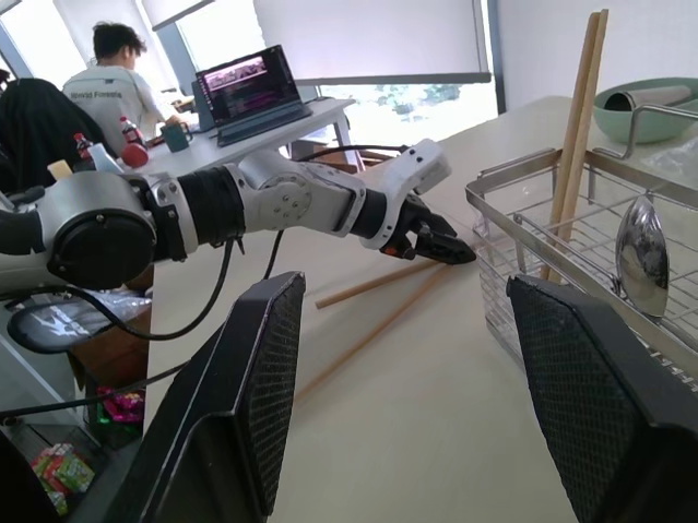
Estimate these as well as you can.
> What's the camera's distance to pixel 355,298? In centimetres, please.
I'd estimate 46.3 centimetres.
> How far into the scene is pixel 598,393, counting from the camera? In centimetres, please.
Pixel 598,393 sits about 6.5 centimetres away.
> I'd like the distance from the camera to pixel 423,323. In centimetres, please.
I'd estimate 40.2 centimetres.
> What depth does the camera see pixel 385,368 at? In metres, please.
Looks like 0.369 metres.
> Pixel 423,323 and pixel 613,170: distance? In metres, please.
0.199 metres or so.
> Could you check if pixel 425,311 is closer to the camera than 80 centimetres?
yes
